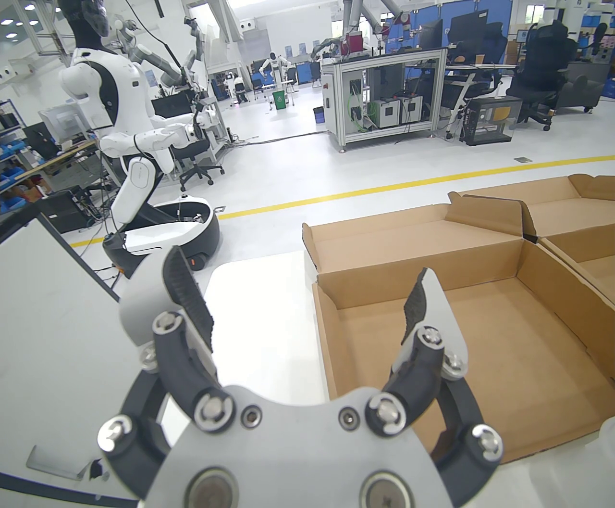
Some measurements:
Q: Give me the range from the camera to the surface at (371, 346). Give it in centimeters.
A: 30.0 cm
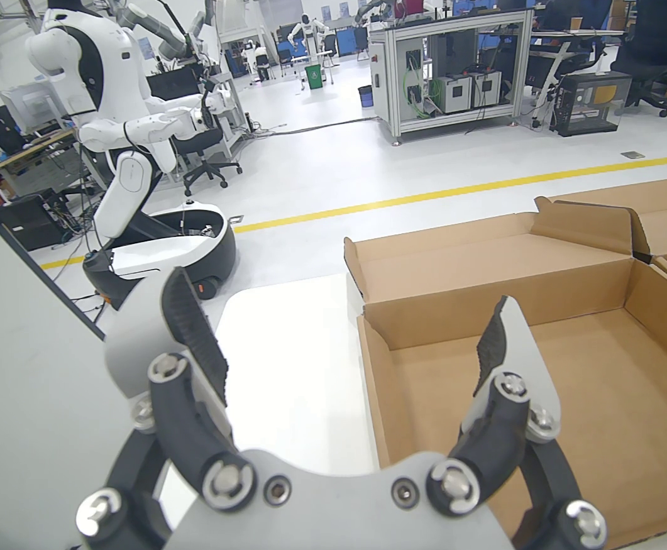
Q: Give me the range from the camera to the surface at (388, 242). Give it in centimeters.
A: 55.7 cm
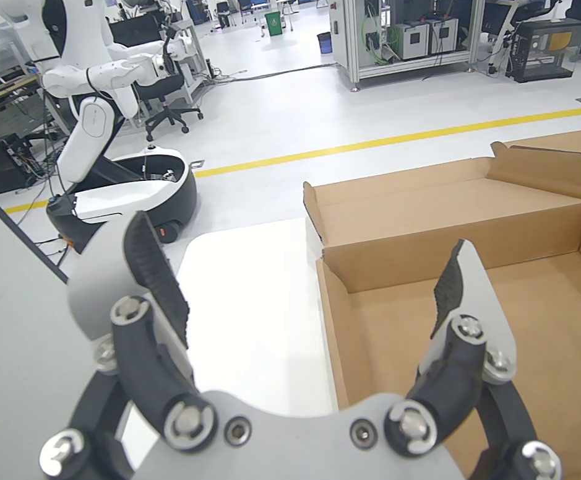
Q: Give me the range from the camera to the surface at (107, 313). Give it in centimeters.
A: 8.2 cm
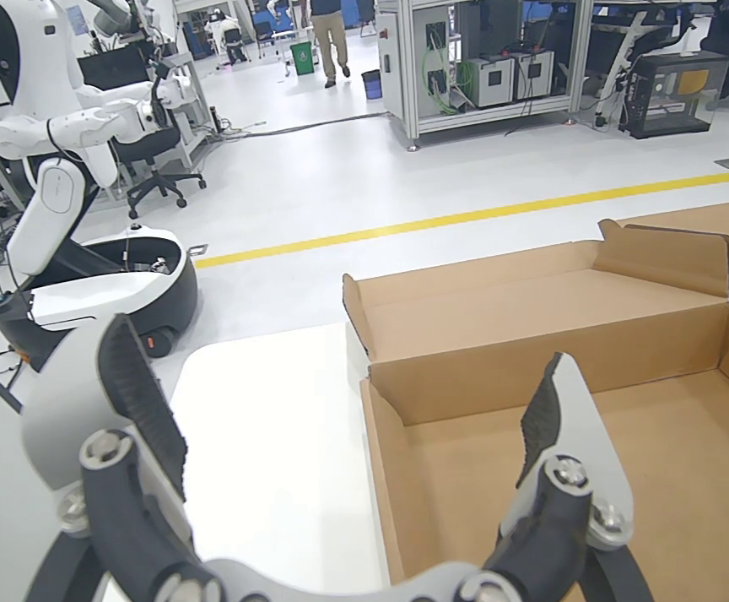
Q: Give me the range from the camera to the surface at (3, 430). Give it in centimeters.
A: 45.9 cm
